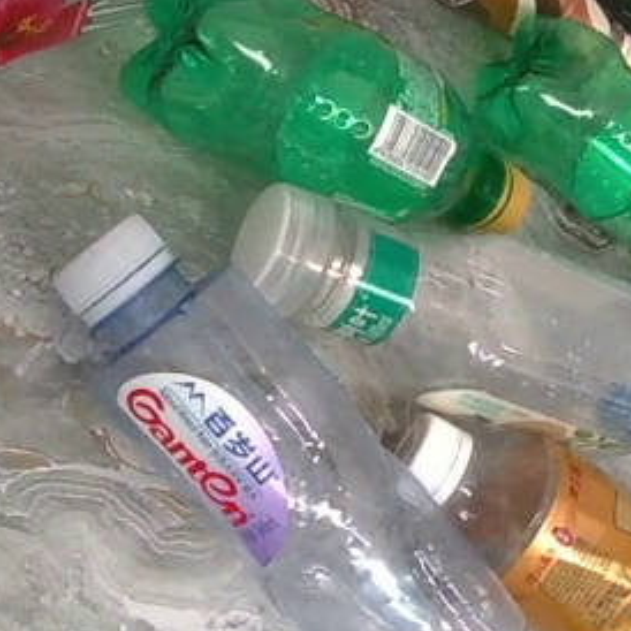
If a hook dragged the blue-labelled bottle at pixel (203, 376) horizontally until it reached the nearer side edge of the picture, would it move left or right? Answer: left
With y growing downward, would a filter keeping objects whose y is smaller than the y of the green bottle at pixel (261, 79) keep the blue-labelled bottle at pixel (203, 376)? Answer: no
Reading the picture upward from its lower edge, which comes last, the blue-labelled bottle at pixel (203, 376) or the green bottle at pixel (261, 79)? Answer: the green bottle
